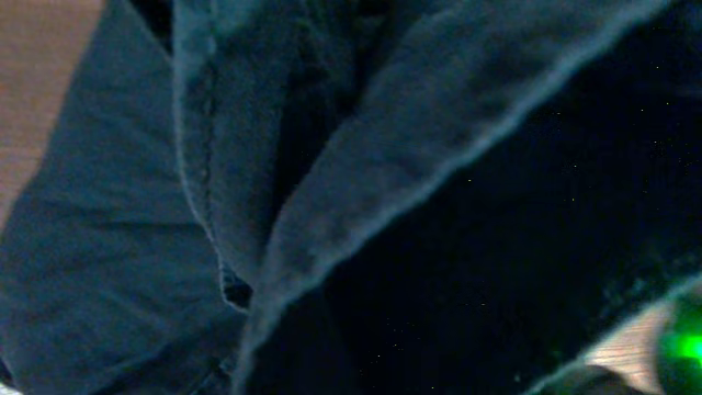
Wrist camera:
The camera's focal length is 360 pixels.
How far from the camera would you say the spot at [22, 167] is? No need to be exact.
0.21 m

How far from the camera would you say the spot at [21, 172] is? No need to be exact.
0.21 m

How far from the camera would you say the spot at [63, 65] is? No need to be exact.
0.21 m

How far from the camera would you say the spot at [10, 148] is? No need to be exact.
0.21 m

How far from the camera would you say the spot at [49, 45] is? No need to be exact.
0.20 m

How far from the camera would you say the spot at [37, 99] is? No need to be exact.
0.21 m

